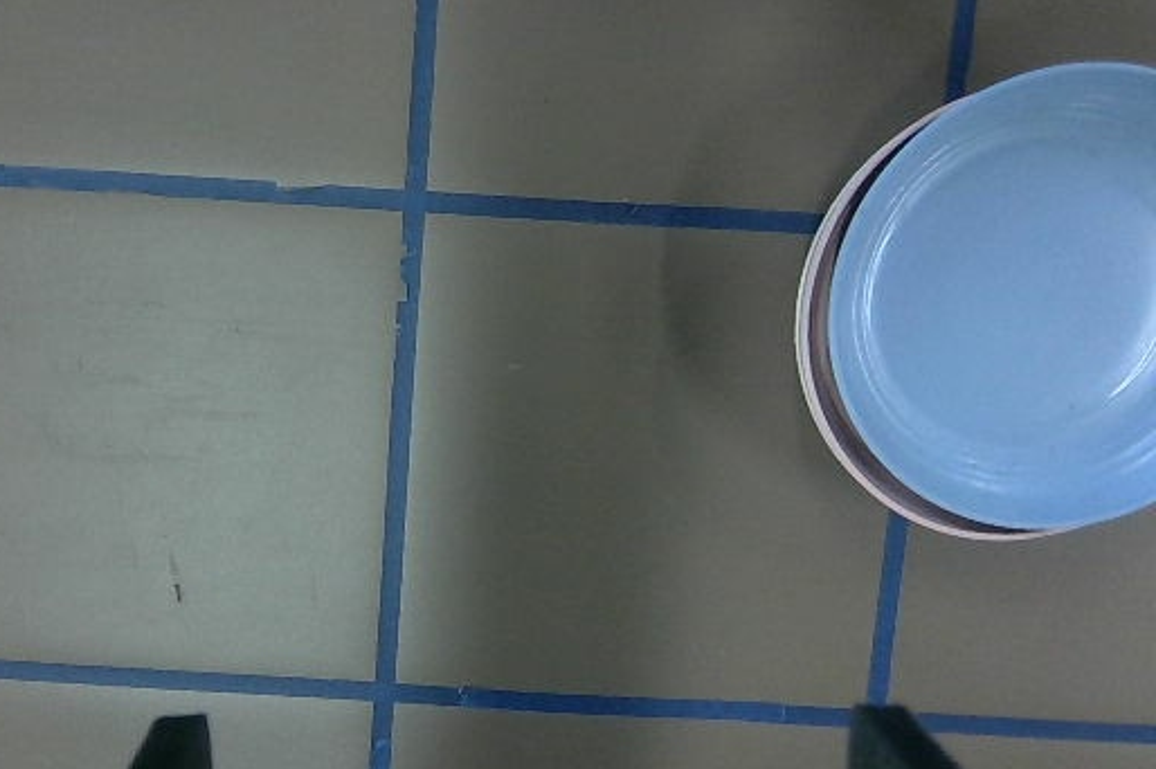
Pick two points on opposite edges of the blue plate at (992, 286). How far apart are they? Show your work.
Physical size: about 19.2 cm
Edges: (992, 88), (992, 522)
Apparent size = 522 - 88 = 434 px
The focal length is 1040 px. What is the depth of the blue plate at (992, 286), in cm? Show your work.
Distance from the camera = focal length * physical size / apparent size = 1040 * 19.2 / 434 = 46.0 cm
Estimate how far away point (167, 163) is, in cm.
48.1
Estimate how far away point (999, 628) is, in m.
0.508
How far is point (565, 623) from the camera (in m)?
0.509
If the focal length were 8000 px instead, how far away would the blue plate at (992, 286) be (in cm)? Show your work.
Distance from the camera = focal length * physical size / apparent size = 8000 * 19.2 / 434 = 353.9 cm
